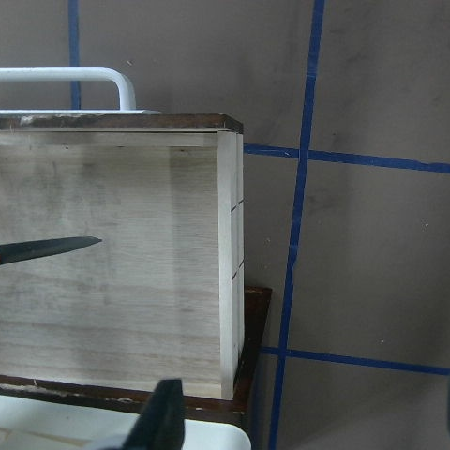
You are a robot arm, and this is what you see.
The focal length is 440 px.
<question>What's the sideways correction so the jaws line up with the white bar handle near column 27, row 74?</question>
<answer>Left 19.7 centimeters</answer>
<question>What's the distance from the claw tips to the scissors near column 4, row 253?</question>
<answer>23.4 centimeters</answer>
<question>how far ahead of the gripper tips is the white bar handle near column 27, row 74 along its axis</question>
<answer>16.9 centimeters</answer>
